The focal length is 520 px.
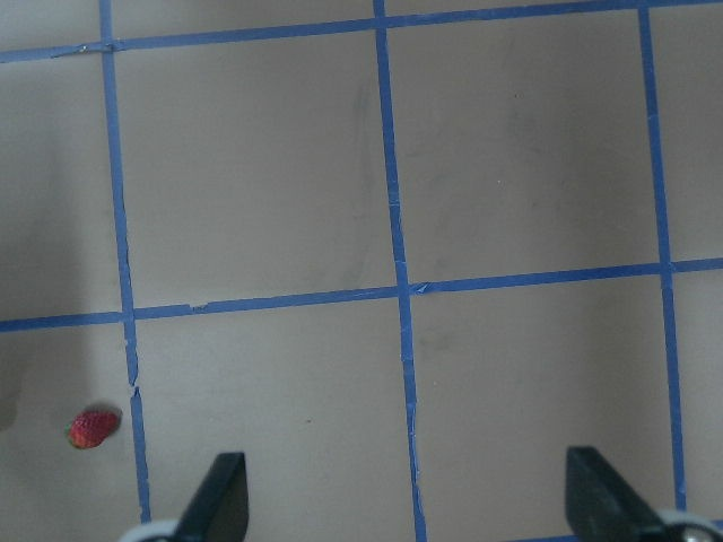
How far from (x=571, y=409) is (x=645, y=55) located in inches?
12.61

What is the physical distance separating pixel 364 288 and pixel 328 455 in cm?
15.2

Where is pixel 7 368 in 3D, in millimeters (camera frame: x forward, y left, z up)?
(461, 314, -84)

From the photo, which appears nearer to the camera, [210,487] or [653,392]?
[210,487]

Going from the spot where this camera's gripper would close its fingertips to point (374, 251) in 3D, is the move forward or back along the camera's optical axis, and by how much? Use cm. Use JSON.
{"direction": "forward", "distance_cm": 30.2}

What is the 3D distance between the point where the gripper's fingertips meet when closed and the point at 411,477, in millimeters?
332

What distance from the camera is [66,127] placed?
1.502 ft

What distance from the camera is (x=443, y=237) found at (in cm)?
46.3

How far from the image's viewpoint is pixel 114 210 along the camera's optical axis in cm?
46.0

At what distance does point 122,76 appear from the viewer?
0.458m

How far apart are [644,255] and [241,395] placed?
379 mm

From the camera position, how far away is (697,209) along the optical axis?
46.5 cm

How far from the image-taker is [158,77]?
0.458m

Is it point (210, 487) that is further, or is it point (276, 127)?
point (276, 127)

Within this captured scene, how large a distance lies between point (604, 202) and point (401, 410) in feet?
0.845

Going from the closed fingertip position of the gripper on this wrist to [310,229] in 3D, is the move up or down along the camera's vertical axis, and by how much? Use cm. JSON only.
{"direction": "up", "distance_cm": 9.6}

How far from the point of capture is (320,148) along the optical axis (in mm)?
461

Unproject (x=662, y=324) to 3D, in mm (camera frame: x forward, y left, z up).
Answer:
(466, -267, -46)

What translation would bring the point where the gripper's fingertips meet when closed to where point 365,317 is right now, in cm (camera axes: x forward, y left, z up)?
(30.3, 1.0, 1.8)

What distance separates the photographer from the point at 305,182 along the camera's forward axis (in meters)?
0.461

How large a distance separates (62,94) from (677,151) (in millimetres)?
544

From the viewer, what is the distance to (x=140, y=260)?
46.1cm

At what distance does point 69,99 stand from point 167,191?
11.7 cm

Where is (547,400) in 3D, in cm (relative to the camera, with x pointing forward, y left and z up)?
(46.7, -16.4, -11.3)

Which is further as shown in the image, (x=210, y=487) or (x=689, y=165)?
(x=689, y=165)
